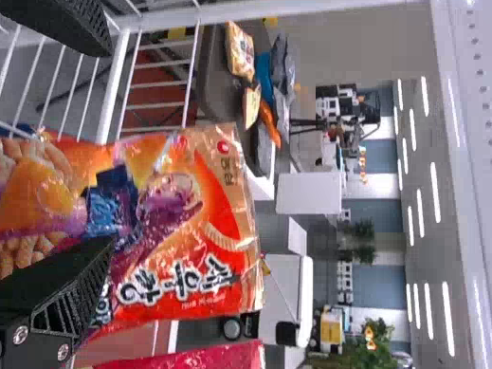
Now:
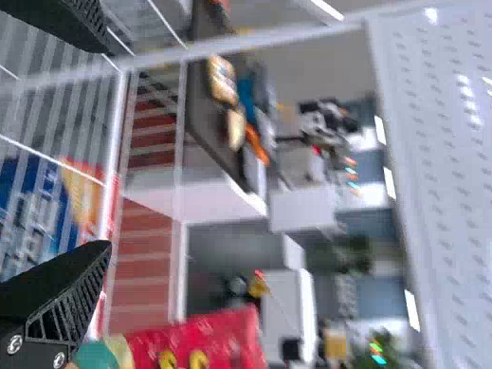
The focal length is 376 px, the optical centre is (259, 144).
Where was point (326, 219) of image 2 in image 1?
[333, 205]
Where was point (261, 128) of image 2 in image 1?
[276, 108]
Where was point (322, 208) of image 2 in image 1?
[330, 193]
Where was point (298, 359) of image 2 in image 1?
[292, 342]
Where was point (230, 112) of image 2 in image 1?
[247, 89]
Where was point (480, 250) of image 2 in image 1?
out of view
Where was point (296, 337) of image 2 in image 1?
[293, 322]
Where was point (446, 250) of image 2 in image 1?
out of view
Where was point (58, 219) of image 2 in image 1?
hidden
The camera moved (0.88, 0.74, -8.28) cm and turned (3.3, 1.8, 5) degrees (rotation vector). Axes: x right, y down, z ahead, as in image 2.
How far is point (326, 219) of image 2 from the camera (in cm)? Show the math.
Same point in image 1: (333, 205)
Lens distortion: small
Without the rotation = (333, 205) rotated by (-3.3, -1.8, -5) degrees = (328, 221)
Parallax in x = 328 − 326 = 2 px, too small to triangulate
Estimated depth ≈ 484.7 cm
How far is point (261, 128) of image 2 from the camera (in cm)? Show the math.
Same point in image 1: (276, 108)
Lens distortion: small
Without the rotation = (276, 108) rotated by (-3.3, -1.8, -5) degrees = (262, 129)
Parallax in x = 262 − 261 = 1 px, too small to triangulate
Estimated depth ≈ 171.9 cm
